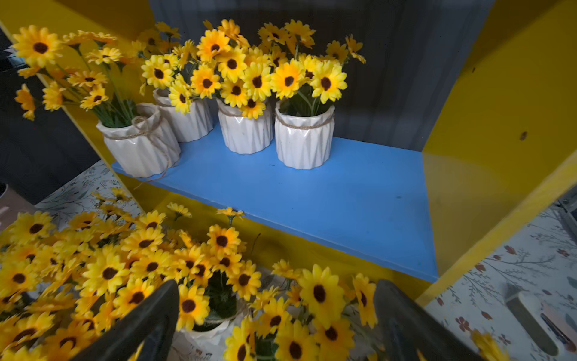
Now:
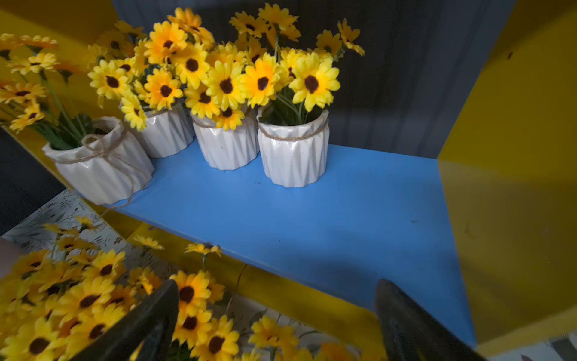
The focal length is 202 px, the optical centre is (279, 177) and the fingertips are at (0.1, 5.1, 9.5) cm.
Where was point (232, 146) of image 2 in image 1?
[252, 133]
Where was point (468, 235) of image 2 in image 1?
[438, 205]
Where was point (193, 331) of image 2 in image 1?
[228, 267]
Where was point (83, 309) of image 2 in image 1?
[143, 248]
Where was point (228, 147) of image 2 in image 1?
[248, 134]
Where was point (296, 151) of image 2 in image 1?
[308, 138]
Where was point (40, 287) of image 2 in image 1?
[101, 235]
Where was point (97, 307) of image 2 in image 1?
[154, 247]
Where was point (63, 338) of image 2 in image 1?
[127, 269]
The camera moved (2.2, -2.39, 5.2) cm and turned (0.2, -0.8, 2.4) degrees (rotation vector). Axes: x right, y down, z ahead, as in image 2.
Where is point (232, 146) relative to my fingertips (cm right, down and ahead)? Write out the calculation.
In image 1: (252, 133)
Lens distortion: small
With the camera's turn undone = (252, 133) rotated by (-0.2, 0.8, -2.4) degrees = (253, 135)
Disparity in x = 253 - 232 = 21 px
Pixels from centre = 253 - 279 = -26 px
Depth = (focal length * move right - pixels from centre * move ahead) / disparity = (202 * 2.2 - (-26) * 5.2) / 21 = (444.4 - (-135.2)) / 21 = 579.6 / 21 = 27.6 cm
Right of the camera ~ -6.4 cm
Down from the camera ~ -3.9 cm
Offset = (right, down, depth) - fingertips = (-6.4, -3.9, 27.6) - (0.1, 5.1, 9.5) = (-6.5, -9.0, 18.1) cm
Between the fingers? no
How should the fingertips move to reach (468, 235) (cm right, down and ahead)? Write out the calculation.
In image 1: (438, 205)
Lens distortion: small
With the camera's turn undone = (438, 205) rotated by (-0.2, 0.8, -2.4) degrees = (444, 199)
Disparity in y = 199 - 235 = -36 px
Pixels from centre = 199 - 177 = 22 px
Depth = (focal length * move down - pixels from centre * move ahead) / disparity = (202 * (-2.39) - 22 * 5.2) / (-36) = (-482.78 - 114.4) / (-36) = -597.18 / (-36) = 16.6 cm
Right of the camera ~ 15.5 cm
Down from the camera ~ 4.5 cm
Offset = (right, down, depth) - fingertips = (15.5, 4.5, 16.6) - (0.1, 5.1, 9.5) = (15.4, -0.6, 7.1) cm
Between the fingers? no
